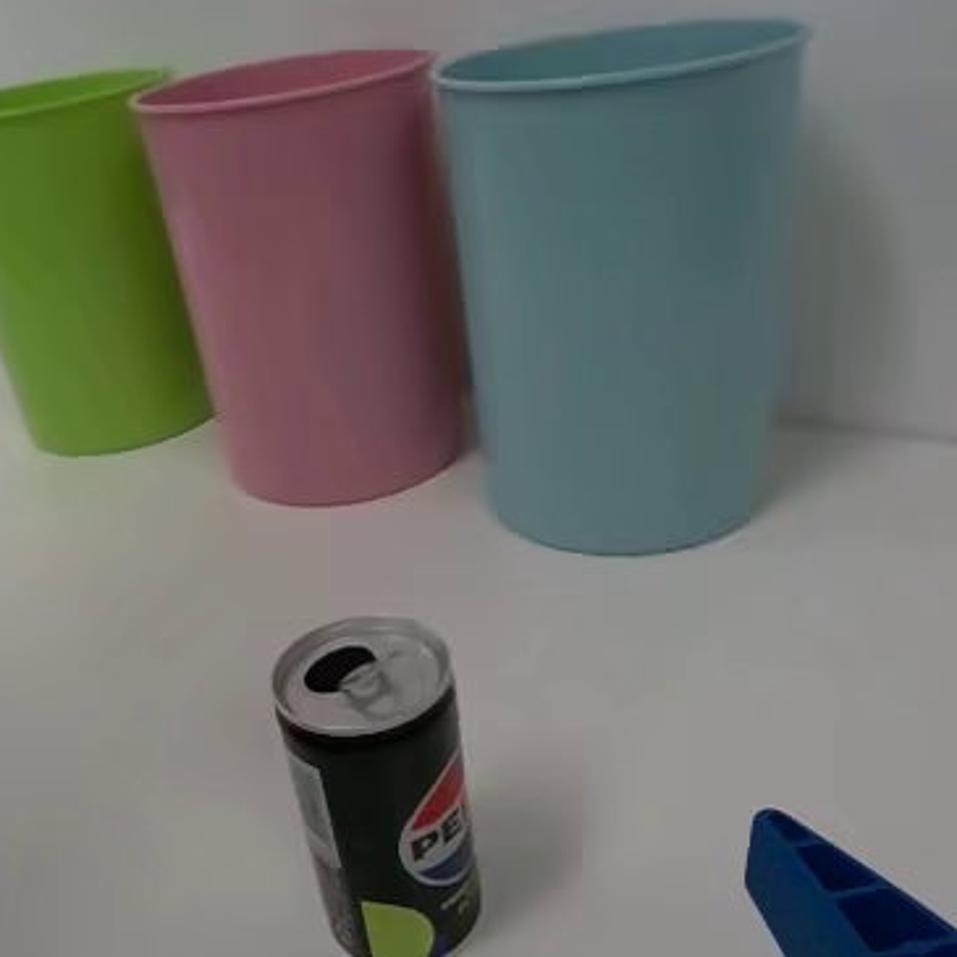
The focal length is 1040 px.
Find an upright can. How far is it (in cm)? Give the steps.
Pixel: (378, 795)
Edges: (296, 809), (464, 781)
Apparent span = sqrt((464 - 296)**2 + (809 - 781)**2) = 170 px
True span ~ 5.0 cm
Depth = focal length * true span / apparent span = 1040 * 5.0 / 170 = 30.6 cm
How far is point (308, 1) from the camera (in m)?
0.629
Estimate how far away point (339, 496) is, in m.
0.593
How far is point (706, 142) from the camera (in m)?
0.402
